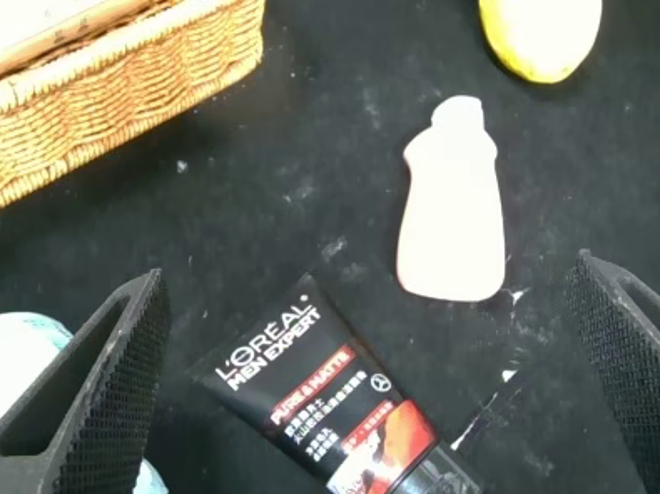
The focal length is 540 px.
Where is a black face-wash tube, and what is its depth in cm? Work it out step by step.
Pixel: (296, 376)
Endpoints: (302, 467), (396, 389)
Size in pixels = √((396 - 302)² + (467 - 389)²) = 122 px
Real size ≈ 5.1 cm
Depth = focal length × real size / size in pixels = 540 × 5.1 / 122 = 22.6 cm
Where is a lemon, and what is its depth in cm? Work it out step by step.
Pixel: (538, 30)
Endpoints: (488, 41), (594, 41)
Size in pixels = 594 - 488 = 106 px
Real size ≈ 6.1 cm
Depth = focal length × real size / size in pixels = 540 × 6.1 / 106 = 31.1 cm
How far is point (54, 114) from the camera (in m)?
0.226
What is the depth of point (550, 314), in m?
0.298
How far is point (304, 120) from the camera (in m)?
0.301
